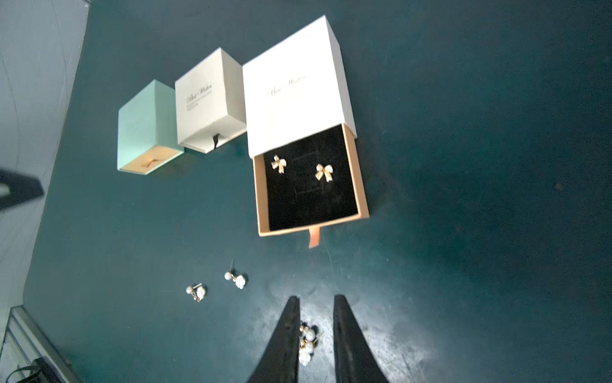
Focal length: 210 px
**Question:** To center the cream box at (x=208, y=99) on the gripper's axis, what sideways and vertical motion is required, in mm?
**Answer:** Left by 115mm, then up by 65mm

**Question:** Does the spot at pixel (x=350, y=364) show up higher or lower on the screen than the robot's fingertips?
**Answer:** Lower

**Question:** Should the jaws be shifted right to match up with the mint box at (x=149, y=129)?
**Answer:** Nope

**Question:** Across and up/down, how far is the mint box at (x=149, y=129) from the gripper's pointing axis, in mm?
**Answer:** Left by 214mm, then up by 28mm

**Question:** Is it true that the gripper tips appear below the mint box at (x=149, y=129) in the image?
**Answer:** Yep

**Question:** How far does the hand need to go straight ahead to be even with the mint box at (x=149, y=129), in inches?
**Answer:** 8.7in

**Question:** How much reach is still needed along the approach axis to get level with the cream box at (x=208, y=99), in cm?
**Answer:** 19.1cm

